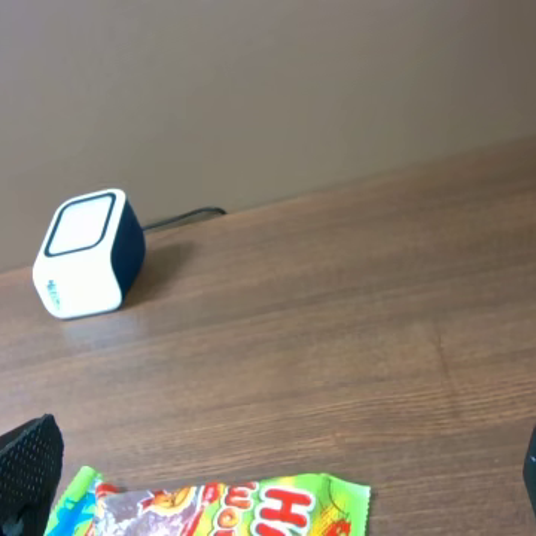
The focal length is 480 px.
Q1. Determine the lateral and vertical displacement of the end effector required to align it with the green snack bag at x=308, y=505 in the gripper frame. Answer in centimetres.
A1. Move the gripper 0.7 cm to the right and 13.4 cm down.

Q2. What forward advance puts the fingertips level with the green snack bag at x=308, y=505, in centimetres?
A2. 9.5 cm more.

